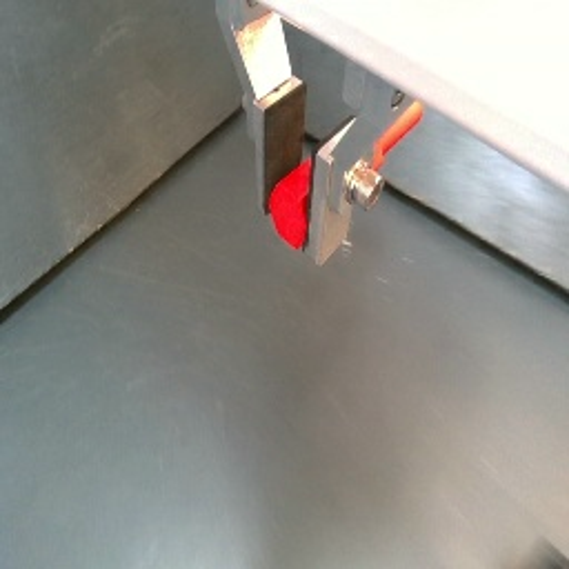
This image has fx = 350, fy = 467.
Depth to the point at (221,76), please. 11.9 in
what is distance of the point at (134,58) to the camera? 9.9 in
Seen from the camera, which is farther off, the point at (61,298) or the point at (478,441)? The point at (61,298)
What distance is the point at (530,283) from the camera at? 9.5 in
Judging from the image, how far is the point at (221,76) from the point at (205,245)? 5.1 in
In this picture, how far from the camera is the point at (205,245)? 9.6 in
